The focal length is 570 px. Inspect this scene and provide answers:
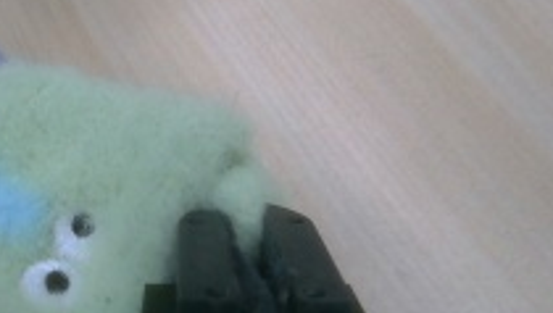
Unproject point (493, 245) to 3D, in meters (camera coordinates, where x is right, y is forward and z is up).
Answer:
(0.052, 0.146, -0.022)

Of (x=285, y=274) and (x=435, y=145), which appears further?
(x=435, y=145)

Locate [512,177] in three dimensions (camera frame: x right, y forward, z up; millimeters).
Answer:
(58, 153, -6)

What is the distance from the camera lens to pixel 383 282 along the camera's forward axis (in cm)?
14.3

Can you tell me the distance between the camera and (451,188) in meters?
0.152

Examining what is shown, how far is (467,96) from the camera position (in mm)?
162

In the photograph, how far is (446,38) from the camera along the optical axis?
0.170m

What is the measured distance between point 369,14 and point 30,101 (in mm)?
106

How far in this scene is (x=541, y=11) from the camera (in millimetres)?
172

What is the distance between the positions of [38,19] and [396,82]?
110 mm

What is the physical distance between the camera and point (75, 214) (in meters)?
0.095

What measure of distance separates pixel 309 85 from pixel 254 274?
0.267ft

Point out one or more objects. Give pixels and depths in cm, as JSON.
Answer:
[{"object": "plush toy", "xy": [25, 224], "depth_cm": 9.3}]

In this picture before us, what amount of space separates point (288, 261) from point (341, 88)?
8.6 centimetres

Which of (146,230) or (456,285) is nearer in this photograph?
(146,230)

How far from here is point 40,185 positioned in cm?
9.5

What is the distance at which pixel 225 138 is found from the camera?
104 mm

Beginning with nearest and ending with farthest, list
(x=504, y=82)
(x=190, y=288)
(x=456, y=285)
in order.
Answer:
(x=190, y=288) → (x=456, y=285) → (x=504, y=82)
